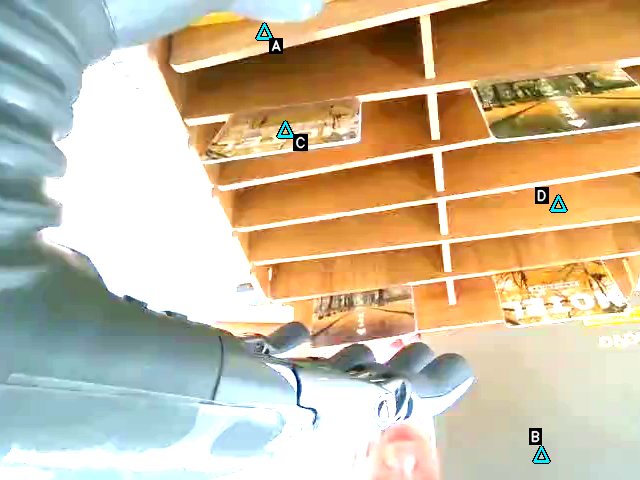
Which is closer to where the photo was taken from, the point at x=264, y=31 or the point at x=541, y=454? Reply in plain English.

The point at x=264, y=31, it seems.

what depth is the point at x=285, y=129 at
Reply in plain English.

Approximately 15.4 centimetres.

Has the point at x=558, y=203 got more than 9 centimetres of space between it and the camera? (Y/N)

Y

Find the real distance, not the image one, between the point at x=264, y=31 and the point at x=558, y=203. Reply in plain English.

They're about 15.1 centimetres apart.

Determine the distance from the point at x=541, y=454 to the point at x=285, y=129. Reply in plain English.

Around 29.9 centimetres.

